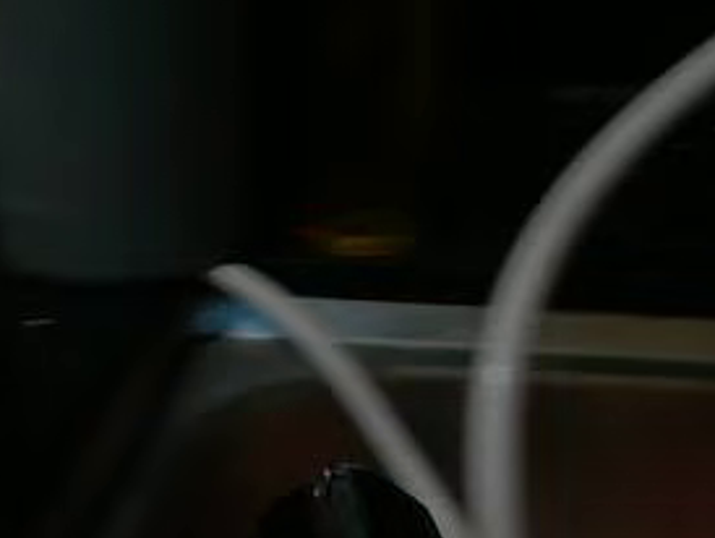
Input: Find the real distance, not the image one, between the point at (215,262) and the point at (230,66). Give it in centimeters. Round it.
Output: 8 centimeters
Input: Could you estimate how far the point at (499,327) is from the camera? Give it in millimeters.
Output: 287 millimeters
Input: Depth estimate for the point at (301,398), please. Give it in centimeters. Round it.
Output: 42 centimeters
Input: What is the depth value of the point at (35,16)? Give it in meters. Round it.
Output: 0.38 meters
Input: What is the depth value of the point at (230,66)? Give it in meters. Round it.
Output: 0.42 meters
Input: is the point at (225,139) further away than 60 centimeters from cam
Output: nope
